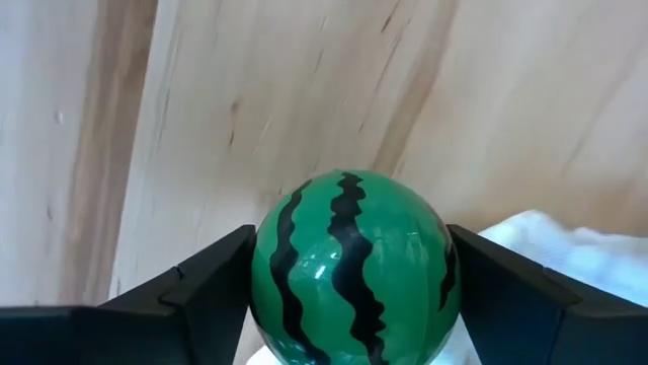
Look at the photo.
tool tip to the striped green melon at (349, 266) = 0.038 m
